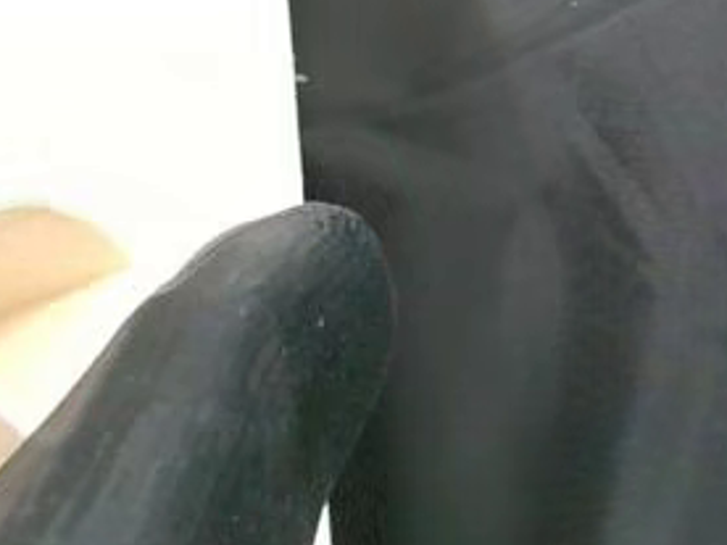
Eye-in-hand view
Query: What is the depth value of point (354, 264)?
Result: 9.3 cm
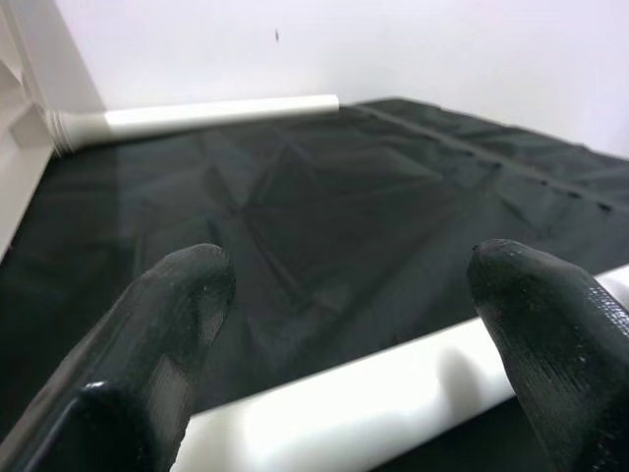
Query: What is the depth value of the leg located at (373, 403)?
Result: 12.9 cm
